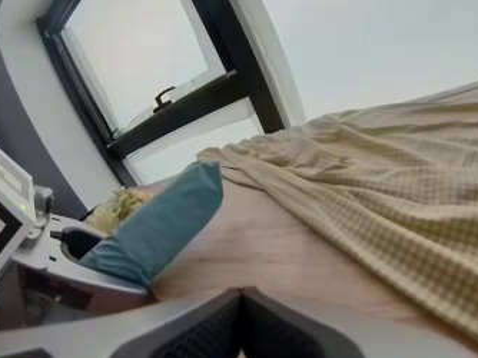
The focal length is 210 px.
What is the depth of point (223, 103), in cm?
79.0
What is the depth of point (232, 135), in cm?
89.4
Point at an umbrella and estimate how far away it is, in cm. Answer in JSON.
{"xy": [159, 225], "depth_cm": 19.7}
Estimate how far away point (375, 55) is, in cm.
58.4
